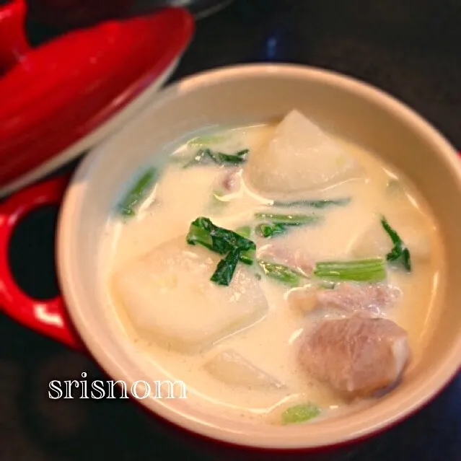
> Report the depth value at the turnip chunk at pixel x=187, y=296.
Around 33.8 cm.
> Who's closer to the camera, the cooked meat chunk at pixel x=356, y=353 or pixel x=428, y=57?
The cooked meat chunk at pixel x=356, y=353, by the look of it.
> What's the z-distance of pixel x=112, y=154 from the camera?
The depth is 36.6 cm.
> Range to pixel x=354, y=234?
36.5 cm, roughly.
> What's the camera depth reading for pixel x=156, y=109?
The depth is 37.3 cm.
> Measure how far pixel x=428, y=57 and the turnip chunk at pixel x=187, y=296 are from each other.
Best guess: 18.8 cm.
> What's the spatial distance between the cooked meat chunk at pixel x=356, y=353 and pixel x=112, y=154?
They're about 11.7 cm apart.
